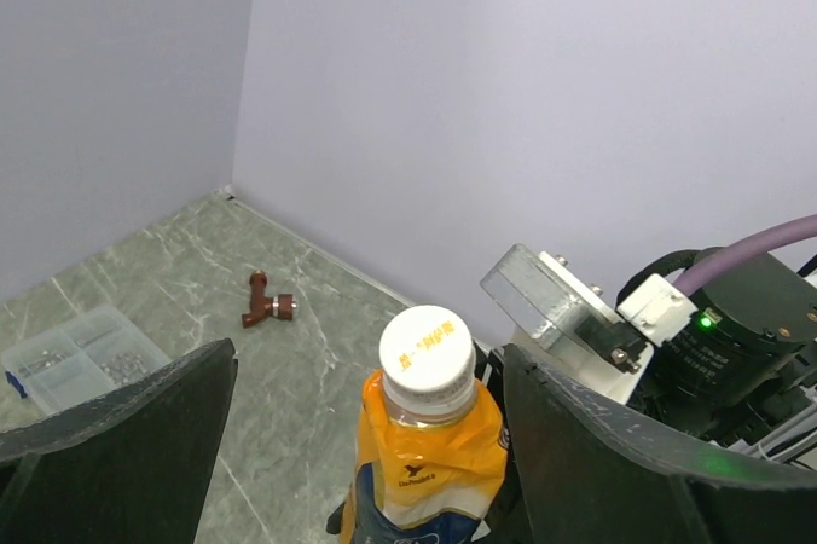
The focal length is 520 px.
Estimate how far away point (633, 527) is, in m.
0.068
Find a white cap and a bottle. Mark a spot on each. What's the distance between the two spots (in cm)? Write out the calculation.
White cap: at (427, 351), depth ≈ 16.0 cm
Bottle: at (430, 459), depth ≈ 16.8 cm
Difference across the image ≈ 3.6 cm
Depth difference = 16.8 − 16.0 = 0.8 cm
Distance = √(difference across the image² + depth difference²) = √(3.6² + 0.8²) = 3.7 cm
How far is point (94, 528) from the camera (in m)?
0.079
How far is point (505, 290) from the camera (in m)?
0.202
